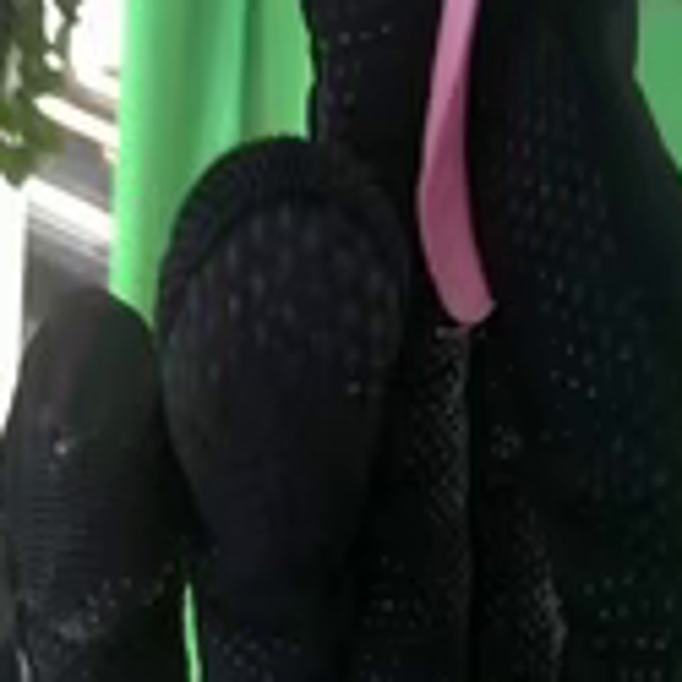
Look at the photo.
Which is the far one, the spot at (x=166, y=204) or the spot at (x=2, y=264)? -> The spot at (x=2, y=264).
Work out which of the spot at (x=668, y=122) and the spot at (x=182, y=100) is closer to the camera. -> The spot at (x=668, y=122).
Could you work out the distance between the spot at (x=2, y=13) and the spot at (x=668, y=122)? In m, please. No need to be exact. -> Approximately 2.6 metres.
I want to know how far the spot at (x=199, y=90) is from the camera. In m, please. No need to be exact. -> Approximately 1.3 metres.
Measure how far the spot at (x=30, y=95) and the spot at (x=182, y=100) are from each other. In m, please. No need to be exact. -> Approximately 1.8 metres.
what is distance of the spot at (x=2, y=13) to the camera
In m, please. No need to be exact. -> Approximately 2.6 metres.
